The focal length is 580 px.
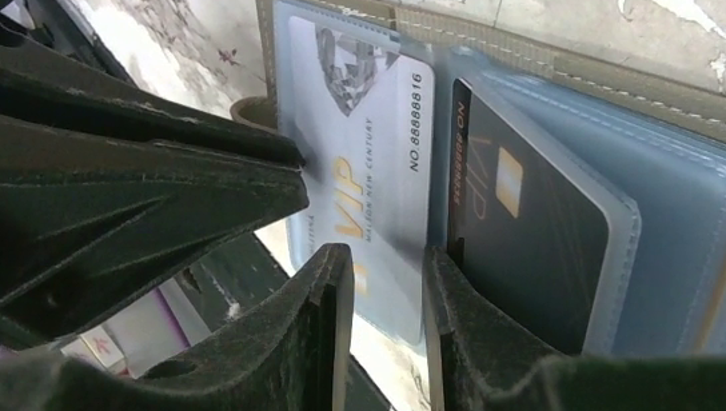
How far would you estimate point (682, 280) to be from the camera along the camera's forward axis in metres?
0.096

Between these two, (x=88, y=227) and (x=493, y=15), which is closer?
(x=493, y=15)

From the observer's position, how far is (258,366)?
0.075 meters

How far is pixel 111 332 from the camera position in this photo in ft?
2.296

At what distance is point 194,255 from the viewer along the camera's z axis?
168 mm

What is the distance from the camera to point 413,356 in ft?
0.633

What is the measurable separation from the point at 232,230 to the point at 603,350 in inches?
4.09

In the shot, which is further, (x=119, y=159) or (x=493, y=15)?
(x=119, y=159)

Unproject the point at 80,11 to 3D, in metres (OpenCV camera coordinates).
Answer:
(-0.154, -0.107, 0.323)

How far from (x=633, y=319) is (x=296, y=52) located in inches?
4.21

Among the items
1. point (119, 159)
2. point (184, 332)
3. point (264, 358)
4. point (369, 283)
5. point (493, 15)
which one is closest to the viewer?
point (264, 358)

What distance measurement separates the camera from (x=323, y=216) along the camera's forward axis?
0.586 feet

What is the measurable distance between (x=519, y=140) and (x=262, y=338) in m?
0.056

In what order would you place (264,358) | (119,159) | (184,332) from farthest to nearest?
(184,332), (119,159), (264,358)

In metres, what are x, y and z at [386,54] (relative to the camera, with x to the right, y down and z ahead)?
(0.006, -0.035, 0.134)

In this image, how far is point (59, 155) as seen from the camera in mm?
130

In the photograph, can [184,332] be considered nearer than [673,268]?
No

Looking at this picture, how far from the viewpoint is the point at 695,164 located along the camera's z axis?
88mm

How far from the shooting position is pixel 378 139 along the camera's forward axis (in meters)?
0.147

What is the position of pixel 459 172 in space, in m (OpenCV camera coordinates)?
(0.022, -0.007, 0.127)

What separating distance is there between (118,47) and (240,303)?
0.145 m

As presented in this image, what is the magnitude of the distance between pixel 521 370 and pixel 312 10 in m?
0.110

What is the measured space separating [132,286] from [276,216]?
0.144ft
